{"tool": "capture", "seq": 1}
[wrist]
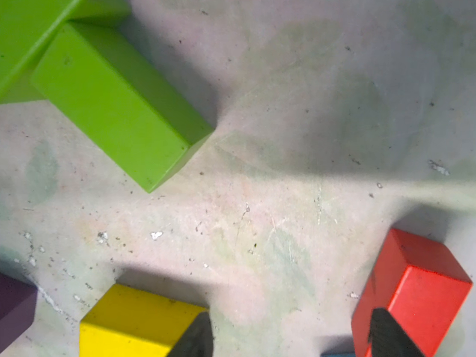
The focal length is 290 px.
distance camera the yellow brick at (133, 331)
Around 16.3 cm
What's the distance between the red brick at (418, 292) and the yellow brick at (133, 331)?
Around 13.9 cm
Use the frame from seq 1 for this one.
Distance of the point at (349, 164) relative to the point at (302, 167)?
Around 2.3 cm
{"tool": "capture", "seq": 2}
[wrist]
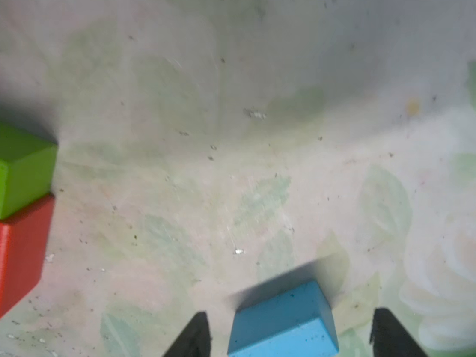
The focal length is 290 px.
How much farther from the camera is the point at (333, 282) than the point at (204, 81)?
Around 3.2 cm
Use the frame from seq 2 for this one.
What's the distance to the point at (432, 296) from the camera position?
Around 17.3 cm
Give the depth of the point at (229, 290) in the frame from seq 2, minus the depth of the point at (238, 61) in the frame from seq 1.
6.1 cm
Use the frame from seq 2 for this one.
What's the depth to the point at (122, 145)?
Around 16.6 cm
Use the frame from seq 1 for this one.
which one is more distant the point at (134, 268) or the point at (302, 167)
The point at (134, 268)
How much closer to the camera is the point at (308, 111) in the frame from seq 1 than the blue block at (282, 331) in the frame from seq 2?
3.2 cm
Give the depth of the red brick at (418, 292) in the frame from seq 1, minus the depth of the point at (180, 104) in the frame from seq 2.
-3.6 cm
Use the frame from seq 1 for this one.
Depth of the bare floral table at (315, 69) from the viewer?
Around 12.3 cm
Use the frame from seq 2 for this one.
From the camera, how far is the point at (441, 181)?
Around 14.6 cm
